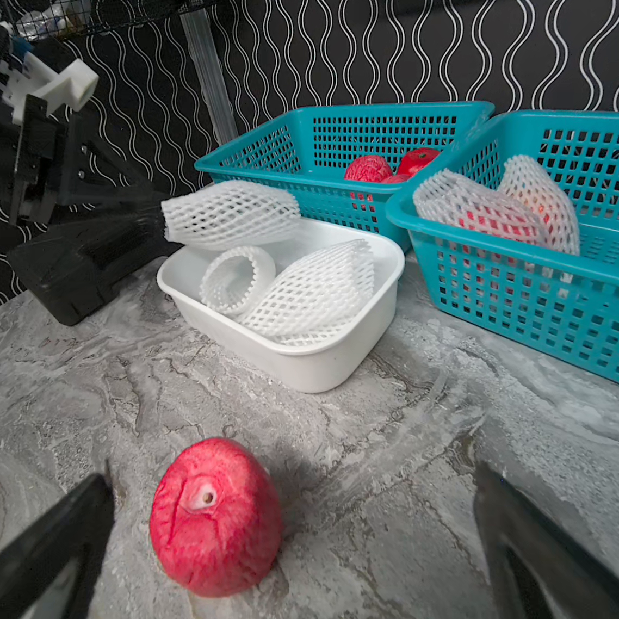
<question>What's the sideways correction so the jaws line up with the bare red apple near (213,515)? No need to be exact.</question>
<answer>Approximately 4 cm left.</answer>
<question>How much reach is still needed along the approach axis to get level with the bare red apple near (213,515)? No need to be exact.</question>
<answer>I'd say 6 cm.</answer>
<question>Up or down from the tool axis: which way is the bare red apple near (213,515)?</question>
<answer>The gripper should go down.</answer>
